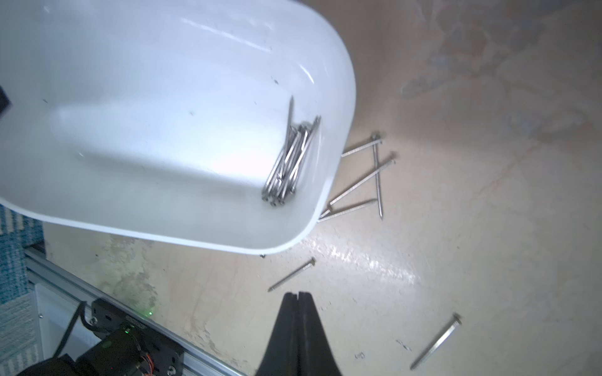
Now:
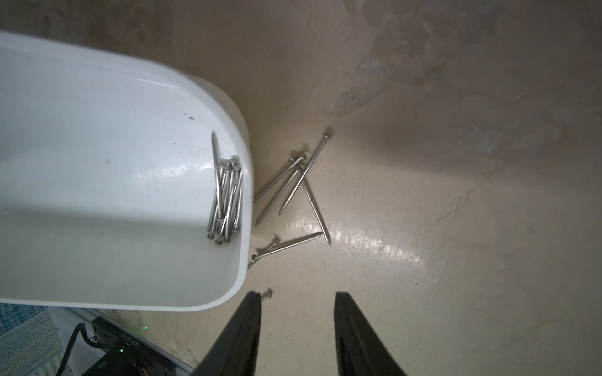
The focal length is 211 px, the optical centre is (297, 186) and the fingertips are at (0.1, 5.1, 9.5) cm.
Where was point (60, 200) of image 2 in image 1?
[132, 148]
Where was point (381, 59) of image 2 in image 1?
[448, 56]
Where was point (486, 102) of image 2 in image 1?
[528, 94]
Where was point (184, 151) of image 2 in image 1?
[261, 113]
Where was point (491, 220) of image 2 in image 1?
[526, 189]
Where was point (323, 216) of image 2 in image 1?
[381, 186]
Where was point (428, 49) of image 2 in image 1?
[486, 51]
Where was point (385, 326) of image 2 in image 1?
[424, 291]
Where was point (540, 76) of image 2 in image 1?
[569, 77]
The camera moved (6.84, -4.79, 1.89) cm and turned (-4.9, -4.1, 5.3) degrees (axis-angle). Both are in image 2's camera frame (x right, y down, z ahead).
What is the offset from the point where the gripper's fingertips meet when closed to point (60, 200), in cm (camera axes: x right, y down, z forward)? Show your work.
Same point in image 1: (132, 148)
Lens distortion: small
Without the rotation = (132, 148) rotated by (4.9, 4.1, -5.3) degrees = (149, 146)
Parallax in x = 149 - 60 = 89 px
Pixels from centre = 149 - 297 = -148 px
Depth = (focal length * move right - pixels from centre * move ahead) / parallax = (211 * 6.84 - (-148) * 1.89) / 89 = (1443.24 - (-279.72)) / 89 = 1722.96 / 89 = 19.4 cm
Right of the camera = (x - centre x) * depth / focal length = (60 - 297) * 19.4 / 211 = -21.8 cm
Down from the camera = (y - centre y) * depth / focal length = (200 - 186) * 19.4 / 211 = 1.3 cm
Offset = (right, down, depth) - fingertips = (-21.8, 1.3, 19.4) - (0.1, 5.1, 9.5) = (-21.9, -3.8, 9.9) cm
Is that point where the fingertips would close? no
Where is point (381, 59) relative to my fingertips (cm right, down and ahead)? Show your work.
Same point in image 1: (448, 56)
Lens distortion: small
Without the rotation = (448, 56) rotated by (4.9, 4.1, -5.3) degrees = (468, 5)
Parallax in x = 468 - 381 = 87 px
Pixels from centre = 468 - 297 = 171 px
Depth = (focal length * move right - pixels from centre * move ahead) / parallax = (211 * 6.84 - 171 * 1.89) / 87 = (1443.24 - 323.19) / 87 = 1120.05 / 87 = 12.9 cm
Right of the camera ≈ 5.2 cm
Down from the camera ≈ -7.2 cm
Offset = (right, down, depth) - fingertips = (5.2, -7.2, 12.9) - (0.1, 5.1, 9.5) = (5.1, -12.3, 3.4) cm
Is that point where the fingertips would close? no
